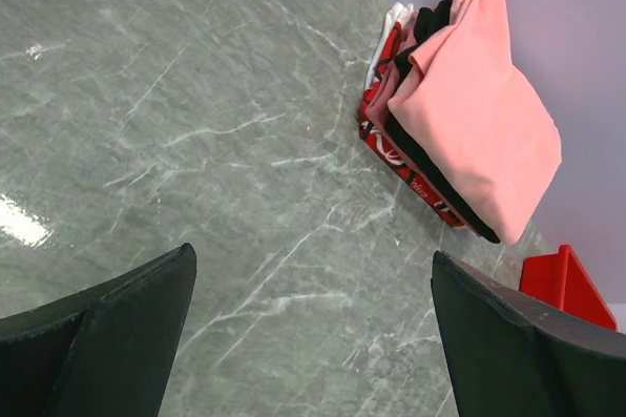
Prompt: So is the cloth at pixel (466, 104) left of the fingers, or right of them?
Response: right

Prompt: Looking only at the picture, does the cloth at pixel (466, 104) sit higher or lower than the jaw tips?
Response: higher

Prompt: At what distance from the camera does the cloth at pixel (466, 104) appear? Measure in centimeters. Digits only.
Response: 45

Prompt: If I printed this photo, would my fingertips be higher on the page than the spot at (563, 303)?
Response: yes

